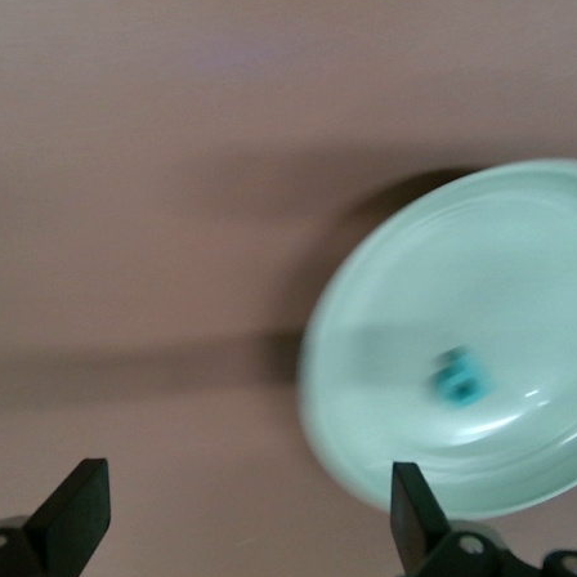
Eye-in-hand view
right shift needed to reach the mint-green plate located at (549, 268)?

yes

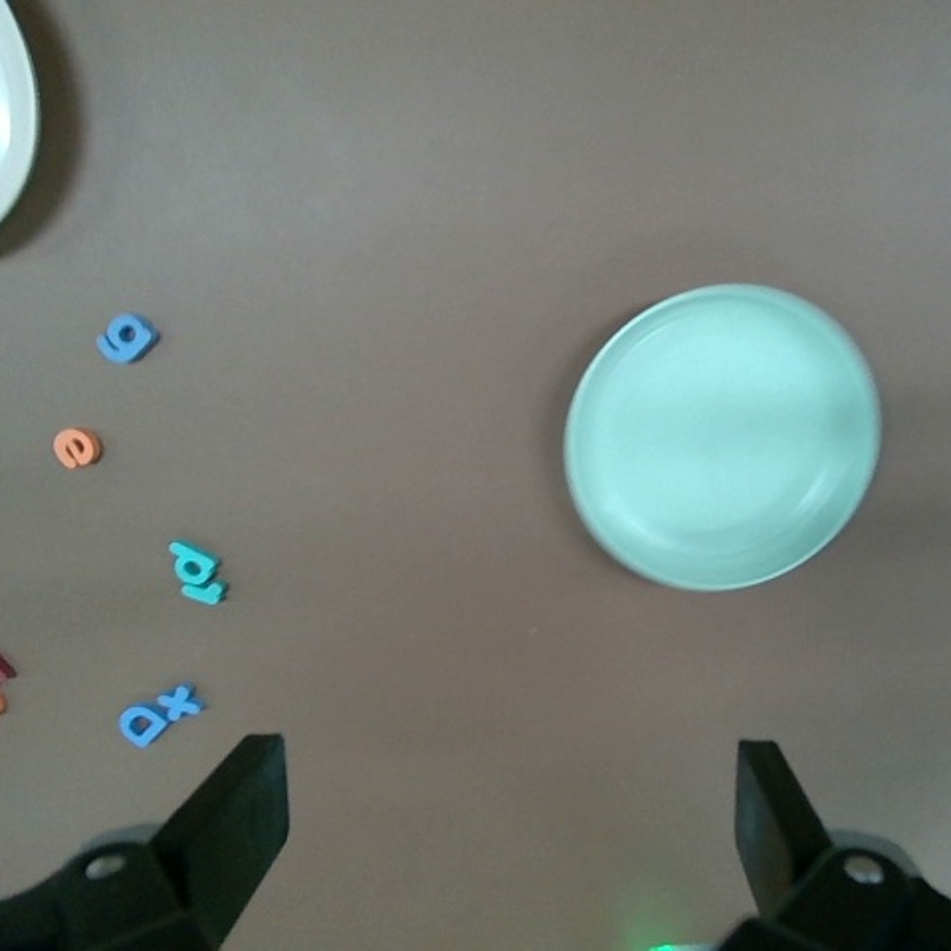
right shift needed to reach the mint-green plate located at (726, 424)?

yes

